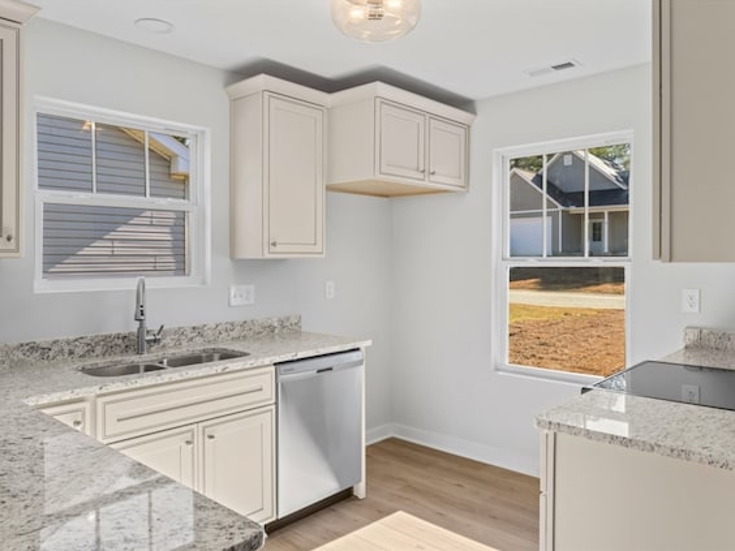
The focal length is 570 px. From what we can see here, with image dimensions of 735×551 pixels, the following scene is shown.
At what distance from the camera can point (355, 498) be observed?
3.22 m

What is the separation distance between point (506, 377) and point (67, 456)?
115 inches

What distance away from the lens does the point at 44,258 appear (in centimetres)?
268

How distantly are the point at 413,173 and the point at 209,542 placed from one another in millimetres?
2829

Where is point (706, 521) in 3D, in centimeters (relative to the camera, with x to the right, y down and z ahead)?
(81, 59, 136)

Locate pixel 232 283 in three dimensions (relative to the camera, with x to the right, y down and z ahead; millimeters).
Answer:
(-775, 45, 3281)

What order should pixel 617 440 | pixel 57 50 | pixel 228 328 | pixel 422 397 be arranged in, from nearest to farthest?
1. pixel 617 440
2. pixel 57 50
3. pixel 228 328
4. pixel 422 397

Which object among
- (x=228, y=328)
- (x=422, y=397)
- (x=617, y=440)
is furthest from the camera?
(x=422, y=397)

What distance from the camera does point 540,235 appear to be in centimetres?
364

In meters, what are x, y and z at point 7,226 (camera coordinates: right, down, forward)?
(-1.37, -0.19, 2.17)

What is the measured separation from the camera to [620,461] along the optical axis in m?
1.48

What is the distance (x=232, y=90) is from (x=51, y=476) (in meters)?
2.51

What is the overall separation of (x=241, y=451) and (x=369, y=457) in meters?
1.46

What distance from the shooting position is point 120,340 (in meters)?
2.80

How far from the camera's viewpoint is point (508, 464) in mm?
3651

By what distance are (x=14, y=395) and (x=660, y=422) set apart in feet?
6.67

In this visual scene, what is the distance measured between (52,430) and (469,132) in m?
3.12

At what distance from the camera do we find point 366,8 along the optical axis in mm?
1911

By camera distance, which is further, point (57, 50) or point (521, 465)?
point (521, 465)

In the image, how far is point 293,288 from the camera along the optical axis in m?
3.60

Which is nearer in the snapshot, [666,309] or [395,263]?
[666,309]

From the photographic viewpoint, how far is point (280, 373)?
276cm
